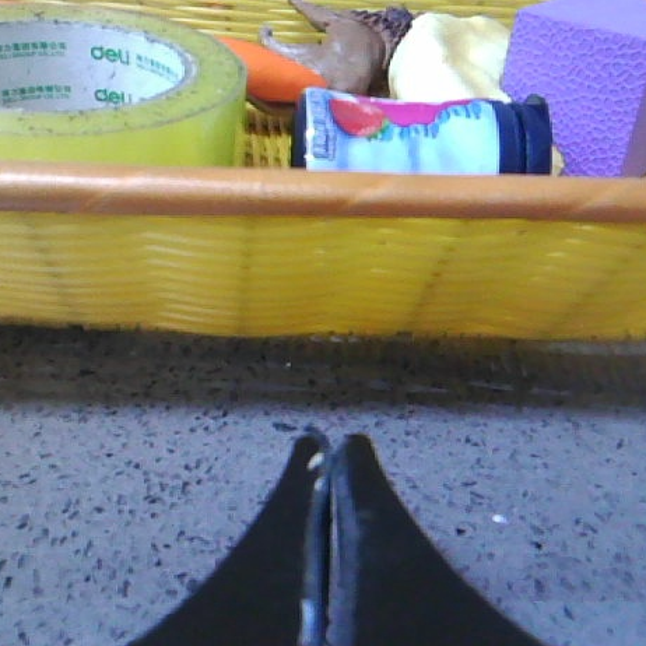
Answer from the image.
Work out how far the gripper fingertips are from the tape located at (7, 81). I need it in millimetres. about 193 mm
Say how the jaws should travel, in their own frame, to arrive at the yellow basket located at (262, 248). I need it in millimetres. left by 15 mm, up by 28 mm, forward by 47 mm
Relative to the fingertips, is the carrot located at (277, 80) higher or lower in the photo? higher
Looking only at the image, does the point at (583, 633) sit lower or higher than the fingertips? lower
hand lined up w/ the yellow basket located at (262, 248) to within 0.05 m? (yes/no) yes
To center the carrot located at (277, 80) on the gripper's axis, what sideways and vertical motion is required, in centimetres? left by 2.0 cm, up by 5.5 cm
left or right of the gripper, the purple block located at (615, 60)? right
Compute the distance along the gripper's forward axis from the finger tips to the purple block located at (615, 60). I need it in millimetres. about 167 mm
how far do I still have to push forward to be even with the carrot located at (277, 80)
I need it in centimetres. about 19.8 cm
